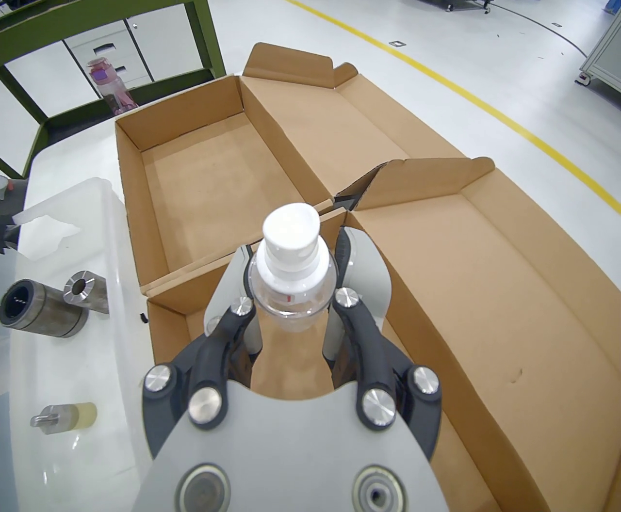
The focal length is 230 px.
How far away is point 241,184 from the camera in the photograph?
0.348 metres

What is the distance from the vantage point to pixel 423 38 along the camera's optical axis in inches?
75.12

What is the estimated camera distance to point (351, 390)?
0.062m

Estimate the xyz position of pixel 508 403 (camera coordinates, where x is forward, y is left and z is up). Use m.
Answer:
(0.153, -0.152, -0.114)

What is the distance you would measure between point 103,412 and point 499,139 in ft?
6.177

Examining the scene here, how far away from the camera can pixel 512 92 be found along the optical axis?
147.1cm

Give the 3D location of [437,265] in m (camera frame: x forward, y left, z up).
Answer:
(0.216, -0.131, -0.017)

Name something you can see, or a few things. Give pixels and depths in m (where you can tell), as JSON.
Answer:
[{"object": "clear bin", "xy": [73, 229]}, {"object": "steel bushing", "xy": [88, 290], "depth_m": 0.235}, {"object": "small pin", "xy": [65, 416], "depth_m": 0.196}, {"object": "dark cylinder", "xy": [39, 308]}, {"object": "small clear bottle", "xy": [291, 234]}]

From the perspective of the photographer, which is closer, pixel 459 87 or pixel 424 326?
pixel 424 326

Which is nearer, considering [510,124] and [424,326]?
[424,326]

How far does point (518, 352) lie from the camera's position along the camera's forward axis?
18.1 centimetres

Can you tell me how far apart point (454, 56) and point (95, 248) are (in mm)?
2597

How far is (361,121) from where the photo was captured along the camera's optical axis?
1.317 feet

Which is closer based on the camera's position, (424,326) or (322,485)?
(322,485)

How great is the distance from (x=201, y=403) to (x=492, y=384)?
0.206m

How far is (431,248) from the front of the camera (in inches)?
8.99

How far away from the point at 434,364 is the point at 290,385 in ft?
0.440

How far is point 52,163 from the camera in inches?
16.61
